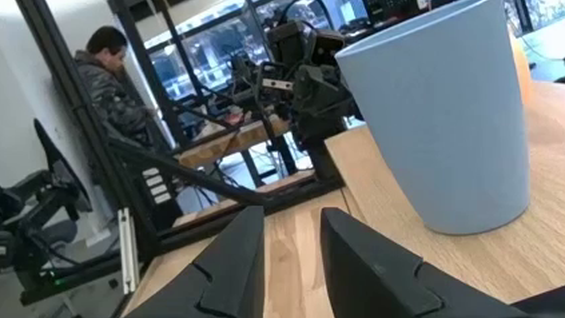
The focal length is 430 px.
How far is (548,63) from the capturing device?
3.977m

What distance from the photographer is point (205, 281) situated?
6.7 cm

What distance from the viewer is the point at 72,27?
4250mm

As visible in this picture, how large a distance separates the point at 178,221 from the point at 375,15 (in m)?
3.785

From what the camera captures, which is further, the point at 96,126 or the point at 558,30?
the point at 558,30

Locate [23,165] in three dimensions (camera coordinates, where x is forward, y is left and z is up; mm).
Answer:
(3516, 2162, -51)

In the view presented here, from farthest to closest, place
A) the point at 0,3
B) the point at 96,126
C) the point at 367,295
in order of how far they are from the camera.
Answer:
the point at 0,3 → the point at 96,126 → the point at 367,295

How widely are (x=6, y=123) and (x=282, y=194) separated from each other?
11.578ft

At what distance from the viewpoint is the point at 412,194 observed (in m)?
0.224

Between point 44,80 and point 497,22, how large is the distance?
13.616 ft

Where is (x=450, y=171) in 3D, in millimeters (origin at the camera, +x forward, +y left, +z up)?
(199, -75, -6)

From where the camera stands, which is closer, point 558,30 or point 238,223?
point 238,223

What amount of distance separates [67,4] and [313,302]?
4.663m

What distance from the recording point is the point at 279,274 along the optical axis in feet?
1.848

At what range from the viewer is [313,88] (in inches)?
23.65

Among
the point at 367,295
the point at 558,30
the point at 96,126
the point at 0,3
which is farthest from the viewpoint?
the point at 558,30

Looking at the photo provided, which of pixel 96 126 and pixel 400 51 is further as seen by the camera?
pixel 96 126

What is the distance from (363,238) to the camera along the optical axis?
89 millimetres

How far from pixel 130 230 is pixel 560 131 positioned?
65.9 cm

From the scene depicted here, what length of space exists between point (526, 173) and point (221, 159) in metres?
1.600

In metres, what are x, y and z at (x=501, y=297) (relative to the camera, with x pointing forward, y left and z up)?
(0.168, -0.082, -0.052)

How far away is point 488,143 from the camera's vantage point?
191 mm

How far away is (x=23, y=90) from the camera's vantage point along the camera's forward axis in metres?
3.435
